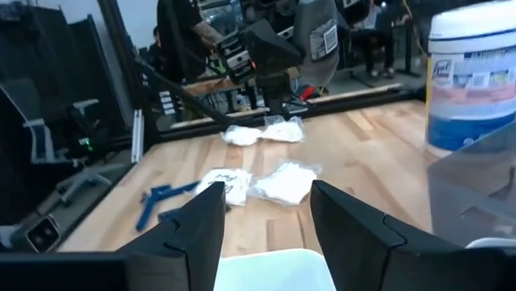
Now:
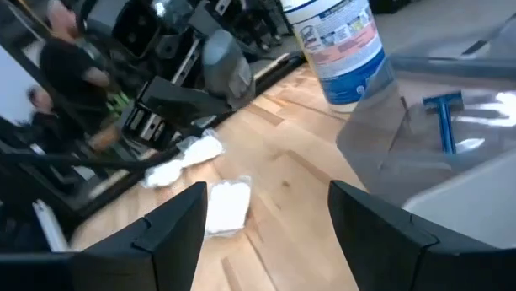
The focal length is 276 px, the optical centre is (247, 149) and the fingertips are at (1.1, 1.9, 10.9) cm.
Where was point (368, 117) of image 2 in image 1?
[460, 170]
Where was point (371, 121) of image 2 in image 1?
[463, 175]
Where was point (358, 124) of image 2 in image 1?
[447, 172]
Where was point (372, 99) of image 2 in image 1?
[474, 157]
